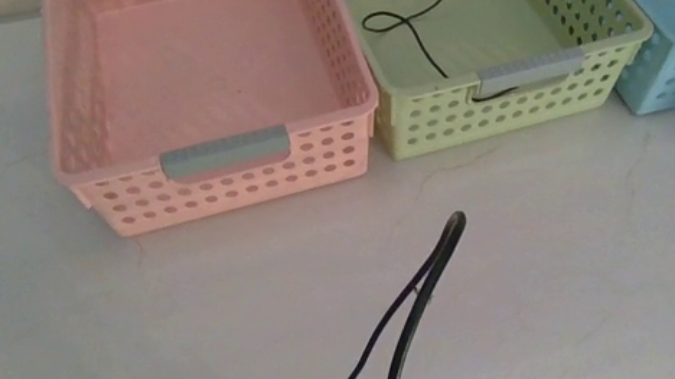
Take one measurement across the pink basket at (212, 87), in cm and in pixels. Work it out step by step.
Real span ~ 21.7 cm
Edge pixels: (50, 78), (364, 61)
Span in the image = sqrt((364 - 50)**2 + (78 - 61)**2) = 314 px
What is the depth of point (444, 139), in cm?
44.3
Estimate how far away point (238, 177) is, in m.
0.39
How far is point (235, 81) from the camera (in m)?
0.49
